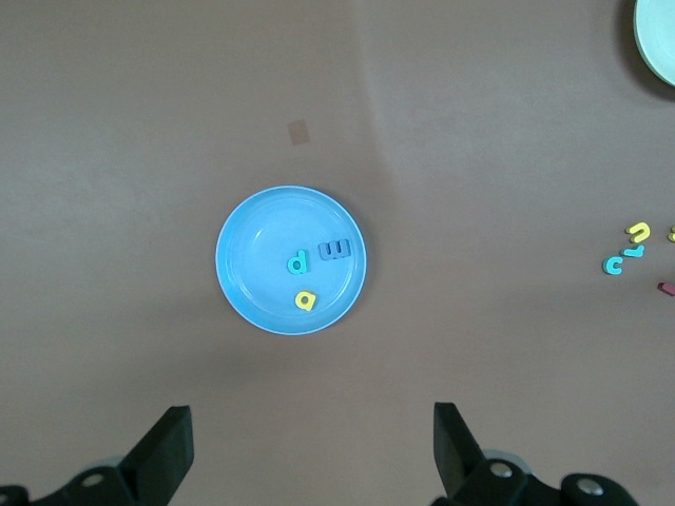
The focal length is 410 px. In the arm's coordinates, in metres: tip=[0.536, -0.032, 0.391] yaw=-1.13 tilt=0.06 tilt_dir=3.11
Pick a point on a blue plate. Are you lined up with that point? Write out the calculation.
Blue plate: pixel (291, 247)
Where the gripper would land: (341, 262)
Gap right in the picture ≈ -0.067 m
Gap up in the picture ≈ 0.022 m
Picture right, in the arm's axes = (cos(yaw), sin(yaw)) = (cos(-1.13), sin(-1.13)) = (0.427, -0.904)
Picture up, in the arm's axes = (-sin(yaw), cos(yaw)) = (0.904, 0.427)
Move = gap right * picture right + gap up * picture up = -0.067 * (0.427, -0.904) + 0.022 * (0.904, 0.427) = (-0.009, 0.070) m
Target = tip + move = (0.536, -0.032) + (-0.009, 0.070) = (0.527, 0.038) m
Distance to move = sqrt((-0.009)^2 + 0.070^2) = 0.071 m
Lined up (within 0.02 m)? 0.071 >= 0.02, so no
